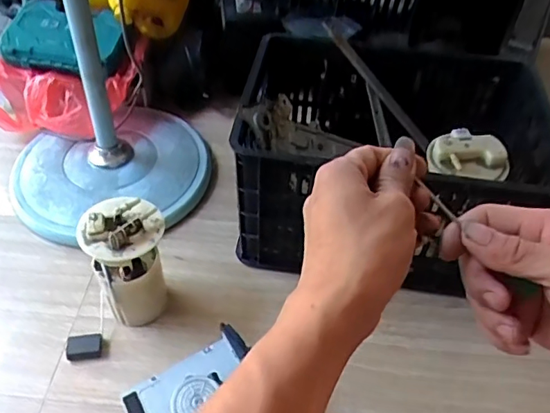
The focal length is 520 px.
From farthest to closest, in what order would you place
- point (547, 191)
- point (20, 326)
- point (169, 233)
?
point (169, 233) → point (20, 326) → point (547, 191)

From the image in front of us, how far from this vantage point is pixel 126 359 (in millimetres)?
821

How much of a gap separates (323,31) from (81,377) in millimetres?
712

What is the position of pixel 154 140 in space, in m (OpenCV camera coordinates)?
(-0.248, -0.136, 1.074)

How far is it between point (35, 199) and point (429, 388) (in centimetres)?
76.3

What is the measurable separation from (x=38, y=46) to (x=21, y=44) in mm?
34

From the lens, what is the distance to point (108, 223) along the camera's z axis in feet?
2.416

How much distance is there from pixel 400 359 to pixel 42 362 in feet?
1.881

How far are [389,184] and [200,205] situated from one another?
29.10 inches

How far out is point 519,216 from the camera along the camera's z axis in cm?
33.9

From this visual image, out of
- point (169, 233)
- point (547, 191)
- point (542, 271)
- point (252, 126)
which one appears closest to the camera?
point (542, 271)

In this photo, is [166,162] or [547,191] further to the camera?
[166,162]

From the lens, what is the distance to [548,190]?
0.701 meters

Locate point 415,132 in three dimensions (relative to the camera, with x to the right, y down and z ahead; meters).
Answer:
(0.258, -0.135, 0.958)

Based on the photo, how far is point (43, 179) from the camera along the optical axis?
3.294 feet

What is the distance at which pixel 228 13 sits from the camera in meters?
1.142

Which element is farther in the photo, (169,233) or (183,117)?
(183,117)

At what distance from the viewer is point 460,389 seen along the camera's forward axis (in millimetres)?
805

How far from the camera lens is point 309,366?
25.7 centimetres

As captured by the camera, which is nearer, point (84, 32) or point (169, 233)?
point (84, 32)

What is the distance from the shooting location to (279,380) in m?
0.244

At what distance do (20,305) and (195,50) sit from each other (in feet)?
2.031

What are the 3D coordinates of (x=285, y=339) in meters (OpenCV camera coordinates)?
(0.005, 0.065, 0.256)
